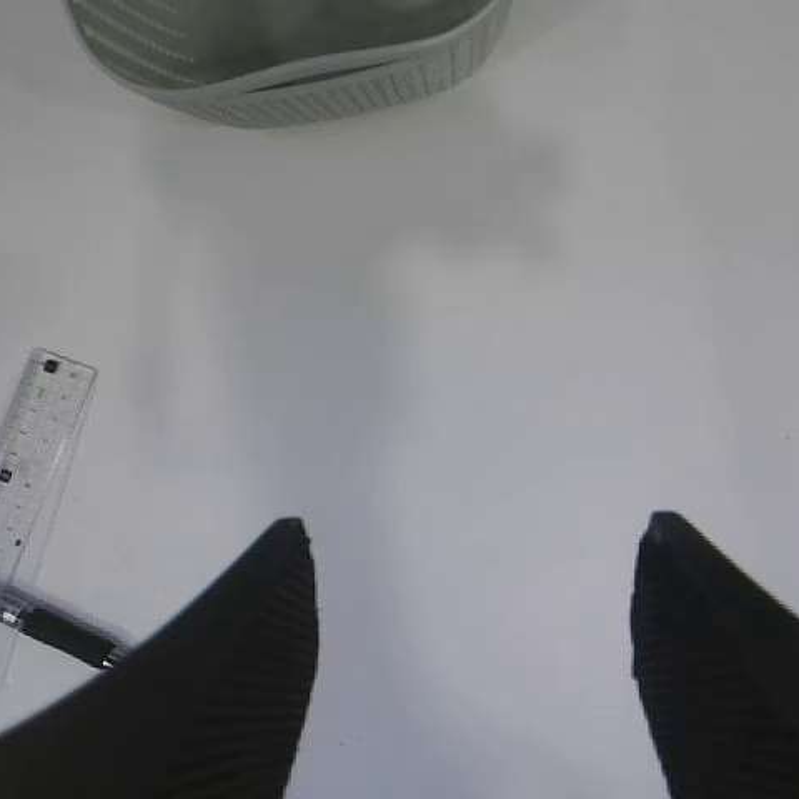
Q1. What left-right shift would put the TCP in line with the pen @ (49, 625)? Give it in m.
A1. left 0.174 metres

Q2. From the gripper's perspective, how far above or below its aim is the basket @ (308, 69)? Give it in m.
A2. up 0.053 metres

Q3. Tell me the sideways distance I'd have to cover to line up with the basket @ (308, 69). Give it in m.
A3. left 0.044 metres

Q4. Operator here: in the gripper camera, should I jog up or down to aim at the pen @ (49, 625)?
A4. down

Q5. Lateral offset, tool tip to the ruler @ (15, 501)? Give it in m.
A5. left 0.191 metres

Q6. How far does the TCP still need to travel forward to reach the level of the pen @ (49, 625)? Give it in m.
A6. about 0.178 metres

Q7. Estimate how far from the lens the ruler @ (15, 501) is. Give it in m.
A7. about 0.355 metres

